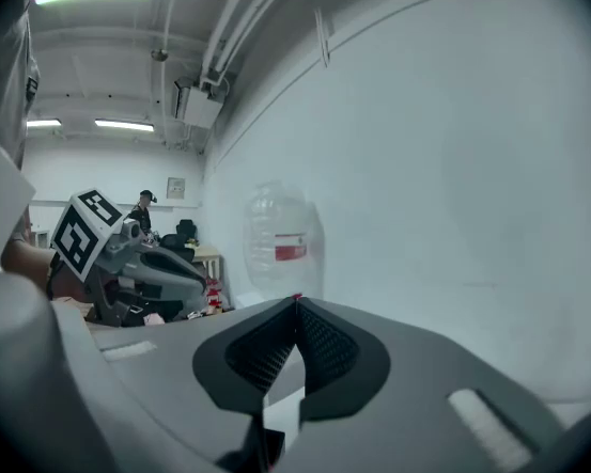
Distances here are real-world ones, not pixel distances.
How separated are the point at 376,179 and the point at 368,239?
0.20 metres

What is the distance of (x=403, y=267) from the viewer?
432 mm

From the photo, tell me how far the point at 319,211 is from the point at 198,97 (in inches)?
88.98

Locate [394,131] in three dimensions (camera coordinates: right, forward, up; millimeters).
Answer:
(320, 405, 332)

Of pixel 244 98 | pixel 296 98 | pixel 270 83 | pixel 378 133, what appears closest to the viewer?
pixel 378 133

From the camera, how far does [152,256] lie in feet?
0.60

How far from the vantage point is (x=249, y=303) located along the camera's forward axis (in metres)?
0.69

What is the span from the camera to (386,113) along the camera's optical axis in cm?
41.2

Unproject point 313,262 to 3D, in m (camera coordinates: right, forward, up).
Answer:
(0.081, 0.725, -0.116)

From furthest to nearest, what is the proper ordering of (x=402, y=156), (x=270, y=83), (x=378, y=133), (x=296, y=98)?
(x=270, y=83)
(x=296, y=98)
(x=378, y=133)
(x=402, y=156)

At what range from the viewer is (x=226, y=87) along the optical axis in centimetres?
159.2

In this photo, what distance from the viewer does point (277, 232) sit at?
602 mm

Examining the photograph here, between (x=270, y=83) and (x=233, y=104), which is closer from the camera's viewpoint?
(x=270, y=83)

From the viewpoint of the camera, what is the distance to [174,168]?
3112 mm

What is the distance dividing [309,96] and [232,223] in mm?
1346

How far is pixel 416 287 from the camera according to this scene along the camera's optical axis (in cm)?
39.9

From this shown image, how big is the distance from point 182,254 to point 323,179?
1464mm

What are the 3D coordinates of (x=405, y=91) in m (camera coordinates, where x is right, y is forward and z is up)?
(0.360, 0.340, 0.468)

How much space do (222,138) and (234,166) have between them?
37.98 inches

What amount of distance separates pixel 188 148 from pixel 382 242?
4.45m

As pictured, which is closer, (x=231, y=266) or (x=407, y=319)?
(x=407, y=319)

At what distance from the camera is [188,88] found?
1310mm

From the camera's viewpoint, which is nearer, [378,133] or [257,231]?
[378,133]
